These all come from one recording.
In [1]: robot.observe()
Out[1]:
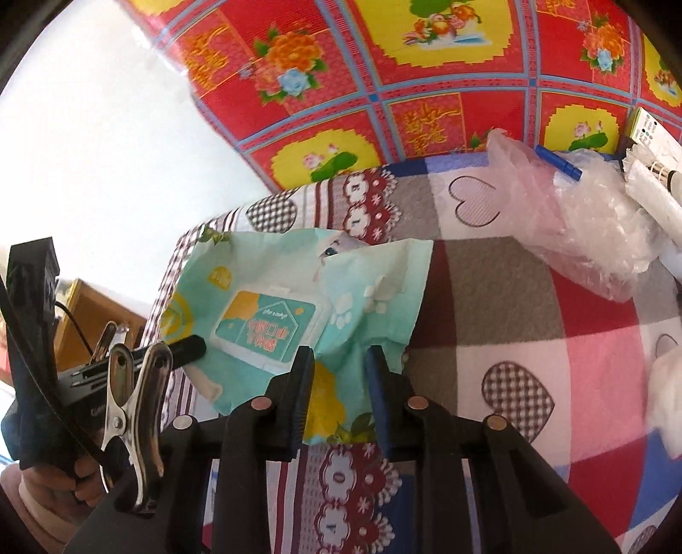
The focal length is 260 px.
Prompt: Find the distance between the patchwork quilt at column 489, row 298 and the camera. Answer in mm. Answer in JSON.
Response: {"estimate_mm": 149}

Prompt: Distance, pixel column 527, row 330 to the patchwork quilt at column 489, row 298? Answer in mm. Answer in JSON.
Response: {"estimate_mm": 33}

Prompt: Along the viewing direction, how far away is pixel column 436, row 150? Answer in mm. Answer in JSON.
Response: {"estimate_mm": 223}

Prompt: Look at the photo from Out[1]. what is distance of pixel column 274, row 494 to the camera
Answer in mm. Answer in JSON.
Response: {"estimate_mm": 138}

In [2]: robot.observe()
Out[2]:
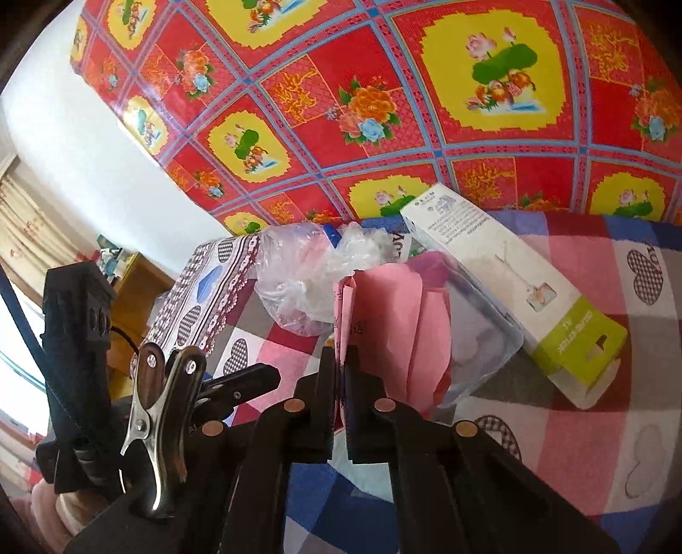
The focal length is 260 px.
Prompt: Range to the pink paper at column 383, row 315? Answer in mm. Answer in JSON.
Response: {"estimate_mm": 118}

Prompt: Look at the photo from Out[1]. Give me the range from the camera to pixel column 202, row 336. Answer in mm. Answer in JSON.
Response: {"estimate_mm": 190}

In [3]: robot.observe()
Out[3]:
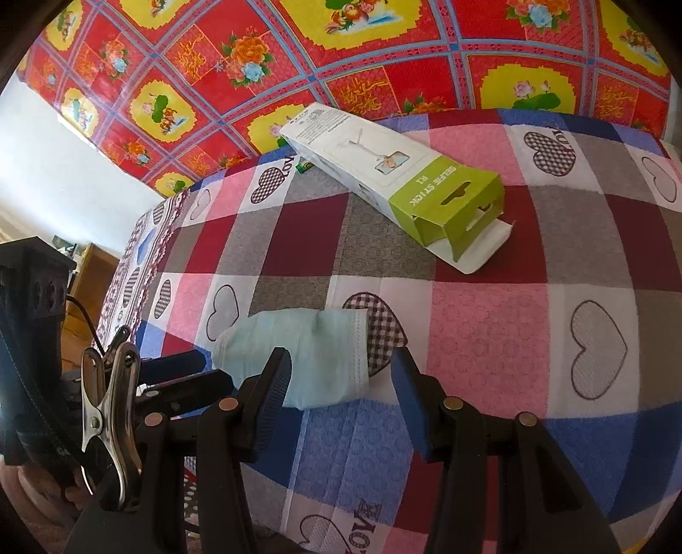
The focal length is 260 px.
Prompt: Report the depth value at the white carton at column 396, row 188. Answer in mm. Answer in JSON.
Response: {"estimate_mm": 146}

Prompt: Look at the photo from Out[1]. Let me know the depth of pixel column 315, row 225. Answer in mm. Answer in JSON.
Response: {"estimate_mm": 241}

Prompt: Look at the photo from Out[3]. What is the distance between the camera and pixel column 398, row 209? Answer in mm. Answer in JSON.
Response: {"estimate_mm": 143}

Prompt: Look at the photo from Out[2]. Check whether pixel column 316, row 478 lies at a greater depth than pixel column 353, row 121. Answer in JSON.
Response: {"estimate": false}

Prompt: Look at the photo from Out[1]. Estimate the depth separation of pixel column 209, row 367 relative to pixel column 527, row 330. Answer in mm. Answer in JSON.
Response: {"estimate_mm": 47}

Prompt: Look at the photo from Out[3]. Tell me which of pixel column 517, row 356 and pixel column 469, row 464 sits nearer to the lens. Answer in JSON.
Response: {"estimate": "pixel column 469, row 464"}

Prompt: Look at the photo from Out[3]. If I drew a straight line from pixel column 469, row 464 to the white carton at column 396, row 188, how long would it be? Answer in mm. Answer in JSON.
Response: {"estimate_mm": 142}

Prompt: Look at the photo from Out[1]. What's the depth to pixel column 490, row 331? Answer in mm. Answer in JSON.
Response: {"estimate_mm": 141}

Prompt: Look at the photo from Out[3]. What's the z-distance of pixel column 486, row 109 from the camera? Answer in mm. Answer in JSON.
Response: {"estimate_mm": 189}

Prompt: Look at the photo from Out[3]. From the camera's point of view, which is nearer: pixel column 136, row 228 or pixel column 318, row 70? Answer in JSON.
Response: {"estimate": "pixel column 318, row 70"}

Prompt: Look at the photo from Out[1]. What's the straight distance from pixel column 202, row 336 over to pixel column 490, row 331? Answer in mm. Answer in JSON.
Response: {"estimate_mm": 211}

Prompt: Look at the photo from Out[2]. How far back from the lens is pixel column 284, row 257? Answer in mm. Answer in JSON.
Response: {"estimate_mm": 322}

